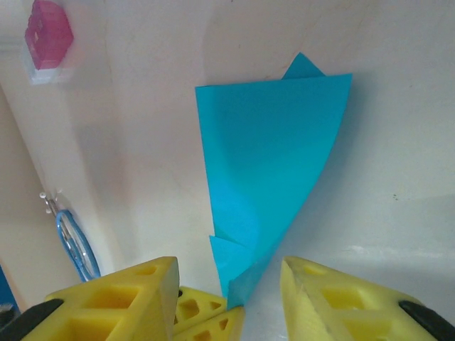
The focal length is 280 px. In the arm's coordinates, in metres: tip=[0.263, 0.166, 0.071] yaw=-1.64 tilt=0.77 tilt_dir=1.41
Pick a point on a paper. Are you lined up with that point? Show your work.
Paper: at (269, 131)
Where the gripper would land, going straight down: (318, 205)
Offset right in the image ≈ -0.030 m
Offset up in the image ≈ 0.031 m
Image right, in the arm's axes = (cos(yaw), sin(yaw)) = (cos(-1.64), sin(-1.64)) = (-0.069, -0.998)
Image up, in the arm's axes = (-sin(yaw), cos(yaw)) = (0.998, -0.069)
Move = offset right · image right + offset up · image up = -0.030 · (-0.069, -0.998) + 0.031 · (0.998, -0.069) = (0.033, 0.028) m
New position = tip + move = (0.263, 0.166) + (0.033, 0.028) = (0.296, 0.194) m
Distance to move = √(0.033² + 0.028²) = 0.043 m
Lined up (within 0.02 m)? 0.043 ≥ 0.02, so no
